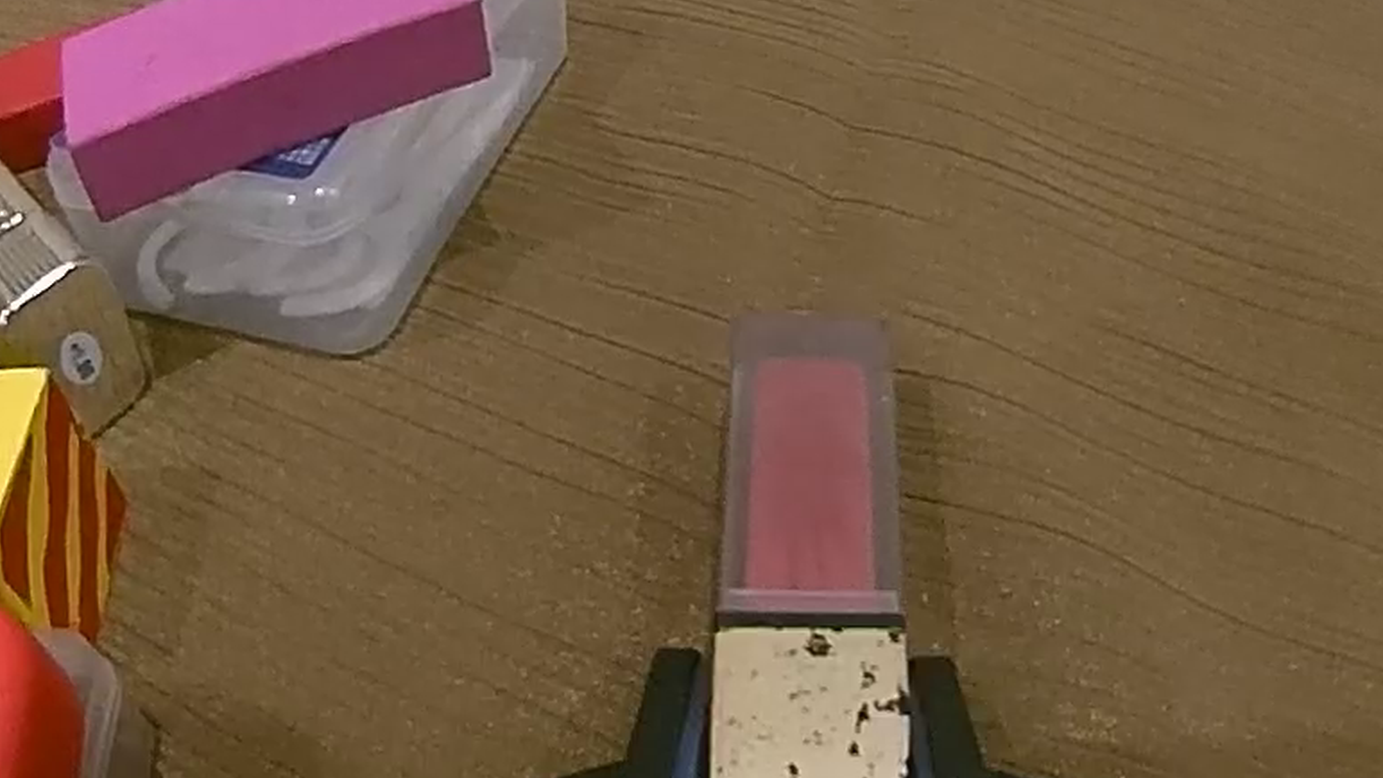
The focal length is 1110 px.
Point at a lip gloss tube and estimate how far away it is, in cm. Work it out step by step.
Position in the image: (810, 517)
Edges: (713, 647), (903, 647)
Size in the image = 903 - 713 = 190 px
Real size ~ 2.0 cm
Depth = focal length * real size / size in the image = 1110 * 2.0 / 190 = 11.7 cm
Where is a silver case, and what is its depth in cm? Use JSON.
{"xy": [9, 260], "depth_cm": 13.9}
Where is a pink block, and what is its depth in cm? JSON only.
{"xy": [271, 70], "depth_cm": 14.4}
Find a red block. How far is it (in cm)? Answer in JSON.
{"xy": [0, 104], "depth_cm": 19.1}
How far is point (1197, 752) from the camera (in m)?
0.146
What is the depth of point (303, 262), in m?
0.166
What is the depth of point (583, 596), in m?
0.155
